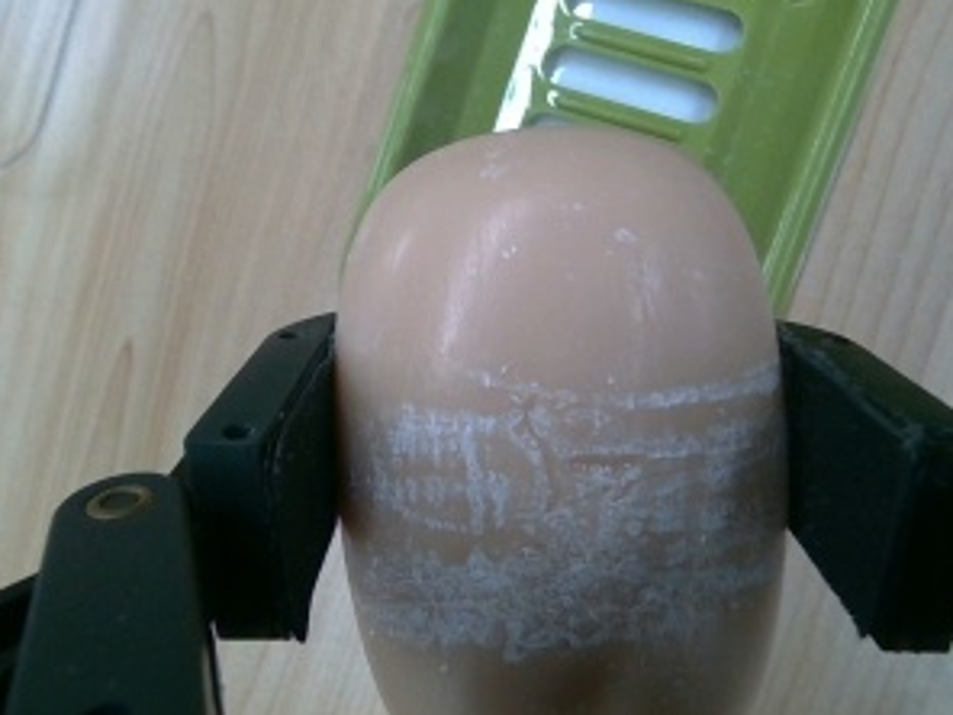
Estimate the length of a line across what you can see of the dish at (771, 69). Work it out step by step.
True span: about 9.5 cm
Opposite edges: (416, 41), (845, 144)
Apparent span = sqrt((845 - 416)^2 + (144 - 41)^2) = 441 px
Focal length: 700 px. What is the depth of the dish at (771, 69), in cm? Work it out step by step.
Depth = focal length * true span / apparent span = 700 * 9.5 / 441 = 15.1 cm
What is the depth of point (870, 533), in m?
0.07
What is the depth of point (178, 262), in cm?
20.0
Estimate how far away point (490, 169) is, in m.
0.07
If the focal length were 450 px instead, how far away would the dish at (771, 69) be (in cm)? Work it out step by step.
Depth = focal length * true span / apparent span = 450 * 9.5 / 441 = 9.7 cm
